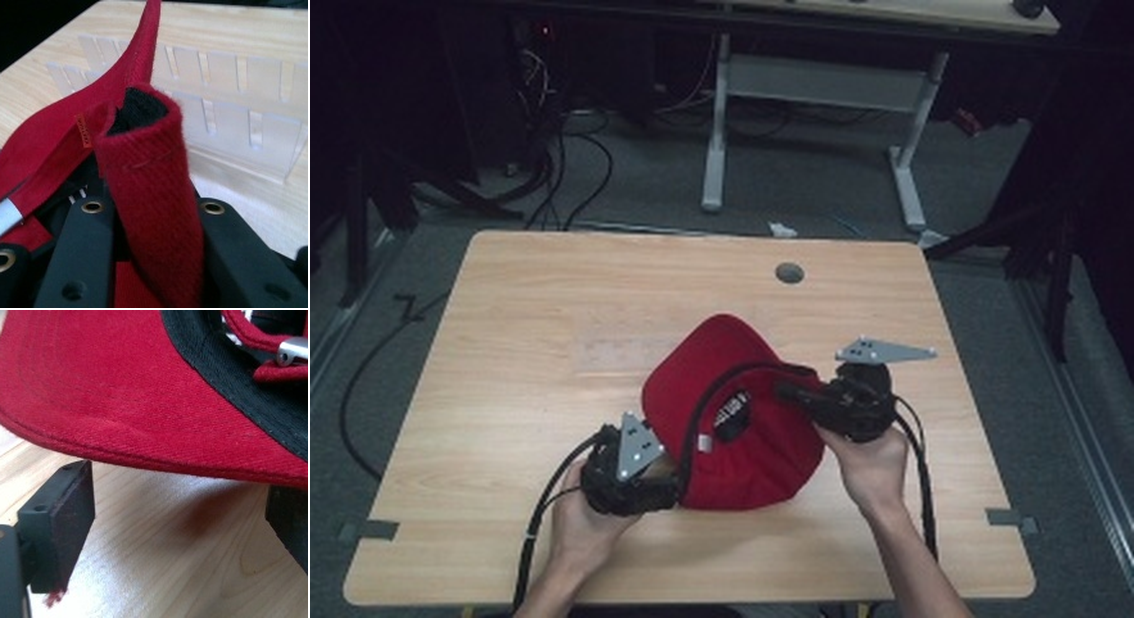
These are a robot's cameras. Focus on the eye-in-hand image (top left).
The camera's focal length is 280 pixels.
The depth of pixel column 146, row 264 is 6.8 cm.
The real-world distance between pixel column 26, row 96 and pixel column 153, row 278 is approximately 42.2 cm.
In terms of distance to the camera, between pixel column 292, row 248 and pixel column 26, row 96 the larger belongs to pixel column 26, row 96.
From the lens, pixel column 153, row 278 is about 6.9 cm away.
